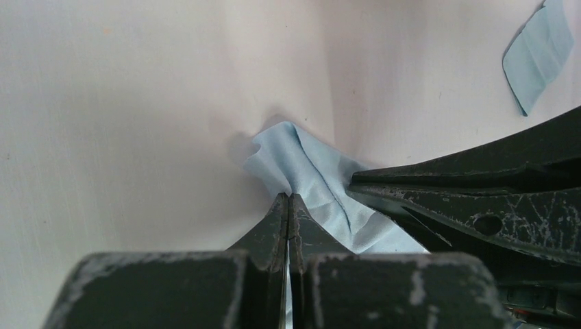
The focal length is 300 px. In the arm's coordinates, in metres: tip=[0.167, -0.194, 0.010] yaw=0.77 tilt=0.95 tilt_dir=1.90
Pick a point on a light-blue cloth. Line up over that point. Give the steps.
Light-blue cloth: at (539, 51)
Going straight down, the gripper lands at: (283, 199)
Error right in the image ≈ 0.288 m
Error up in the image ≈ 0.122 m
Image right, in the arm's axes = (cos(yaw), sin(yaw)) = (cos(0.77), sin(0.77)) = (0.718, 0.696)
Image up, in the arm's axes = (-sin(yaw), cos(yaw)) = (-0.696, 0.718)
Move = error right · image right + error up · image up = 0.288 · (0.718, 0.696) + 0.122 · (-0.696, 0.718) = (0.122, 0.288) m
Target = tip + move = (0.167, -0.194) + (0.122, 0.288) = (0.289, 0.094) m
Distance to move = √(0.122² + 0.288²) = 0.313 m
Lined up already (within 0.02 m)? 0.313 ≥ 0.02, so no
